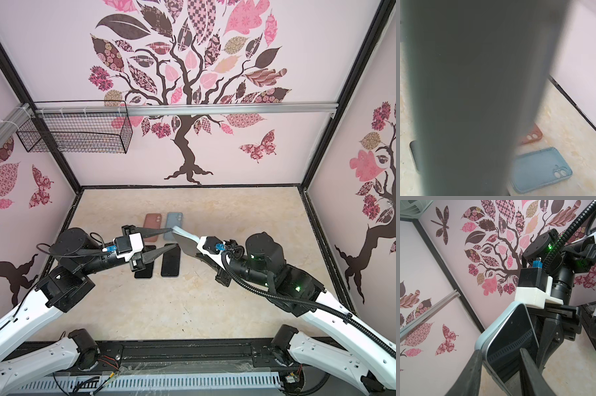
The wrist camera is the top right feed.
Of the surface at (520, 94) and the surface at (568, 123), the camera is closer to the surface at (520, 94).
The surface at (579, 22) is at a depth of 0.754 metres.
A string stretched from the surface at (536, 104) to the surface at (520, 94) would measure 0.010 metres.
